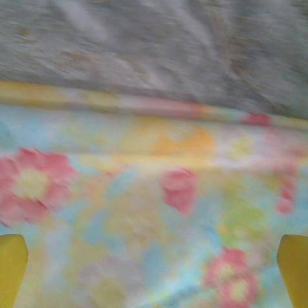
Q1. Would the skirt located at (x=145, y=205) remain out ahead of the end effector after it moves 10 centimetres forward?
A1. no

